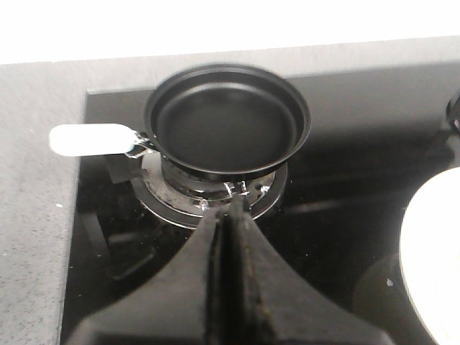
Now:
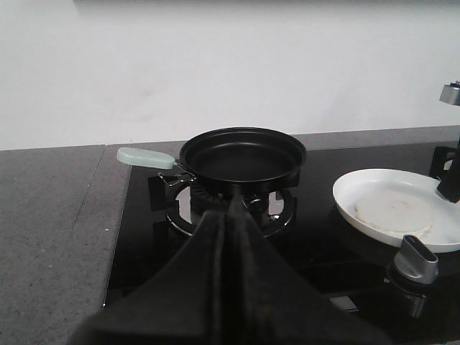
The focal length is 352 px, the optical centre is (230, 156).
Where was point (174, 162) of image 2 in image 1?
[136, 141]
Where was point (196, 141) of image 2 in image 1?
[166, 87]
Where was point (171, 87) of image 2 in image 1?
out of view
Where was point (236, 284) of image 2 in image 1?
on the gripper
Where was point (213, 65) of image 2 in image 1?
out of view
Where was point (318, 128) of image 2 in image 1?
[317, 37]
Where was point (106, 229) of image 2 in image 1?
[58, 205]
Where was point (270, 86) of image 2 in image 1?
out of view
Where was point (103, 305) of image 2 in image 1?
[61, 327]
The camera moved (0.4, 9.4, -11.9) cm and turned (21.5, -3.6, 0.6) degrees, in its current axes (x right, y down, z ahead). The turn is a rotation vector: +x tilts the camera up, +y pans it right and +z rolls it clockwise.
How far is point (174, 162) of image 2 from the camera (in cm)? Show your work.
Same point in image 1: (136, 141)
Lens distortion: small
Corrected for the turn = (136, 141) rotated by (-21.5, 3.6, -0.6) degrees = (155, 278)
Shift in y = 278 - 162 = 116 px
Pixels from centre = 278 - 156 = 122 px
Depth = (focal length · move down - pixels from centre · move ahead) / shift = (352 · 9.4 - 122 · (-11.9)) / 116 = (3308.8 - (-1451.8)) / 116 = 4760.6 / 116 = 41.0 cm
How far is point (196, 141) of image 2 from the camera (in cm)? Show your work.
Same point in image 1: (166, 87)
Lens distortion: small
Corrected for the turn = (166, 87) rotated by (-21.5, 3.6, -0.6) degrees = (189, 221)
Shift in y = 221 - 141 = 80 px
Pixels from centre = 221 - 156 = 65 px
Depth = (focal length · move down - pixels from centre · move ahead) / shift = (352 · 9.4 - 65 · (-11.9)) / 80 = (3308.8 - (-773.5)) / 80 = 4082.3 / 80 = 51.0 cm
